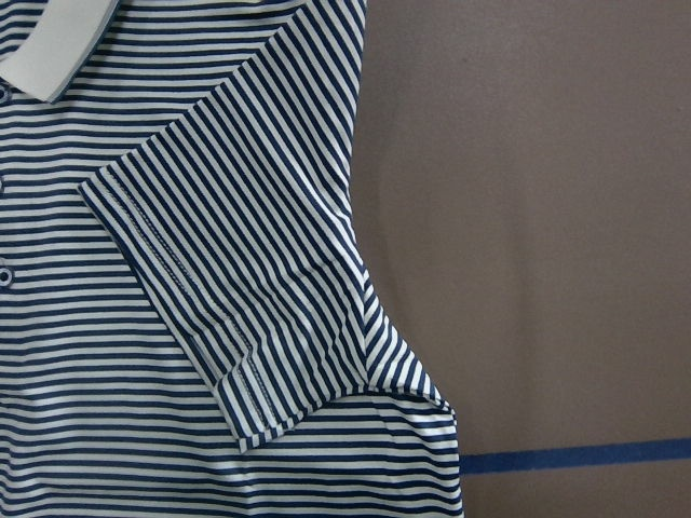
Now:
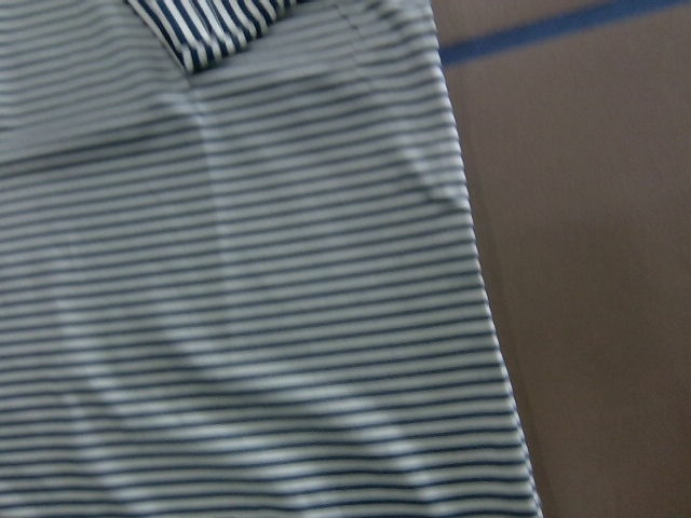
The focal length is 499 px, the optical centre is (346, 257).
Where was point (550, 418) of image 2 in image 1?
out of view
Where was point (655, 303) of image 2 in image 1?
out of view
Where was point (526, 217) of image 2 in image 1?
out of view
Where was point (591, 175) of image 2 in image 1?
out of view
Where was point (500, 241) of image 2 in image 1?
out of view
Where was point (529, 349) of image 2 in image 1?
out of view
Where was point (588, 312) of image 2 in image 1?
out of view
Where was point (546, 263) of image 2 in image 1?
out of view
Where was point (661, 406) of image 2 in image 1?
out of view
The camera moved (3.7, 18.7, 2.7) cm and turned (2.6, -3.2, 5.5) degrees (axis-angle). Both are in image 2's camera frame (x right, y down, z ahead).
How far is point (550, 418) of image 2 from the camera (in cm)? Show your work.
Same point in image 1: out of view, so can't triangulate
Estimated depth ≈ 20.1 cm
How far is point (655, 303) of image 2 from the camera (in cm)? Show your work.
Same point in image 1: out of view, so can't triangulate
Estimated depth ≈ 19.7 cm
